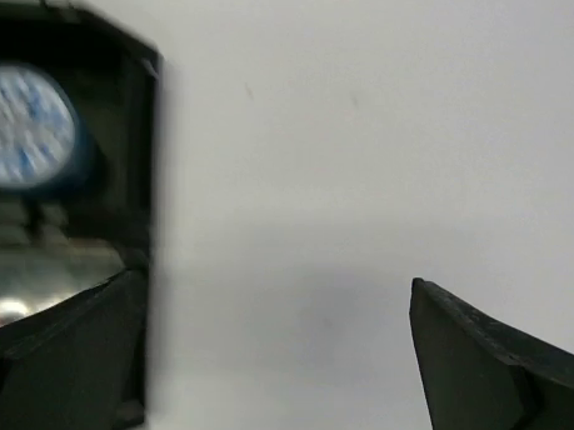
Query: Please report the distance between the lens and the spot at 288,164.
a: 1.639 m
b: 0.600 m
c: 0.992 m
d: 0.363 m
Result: d
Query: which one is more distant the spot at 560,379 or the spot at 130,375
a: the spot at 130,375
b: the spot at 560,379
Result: a
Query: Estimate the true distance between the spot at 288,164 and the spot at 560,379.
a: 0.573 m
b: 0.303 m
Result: b
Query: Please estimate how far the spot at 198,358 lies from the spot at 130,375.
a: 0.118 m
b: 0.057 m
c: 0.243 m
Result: b
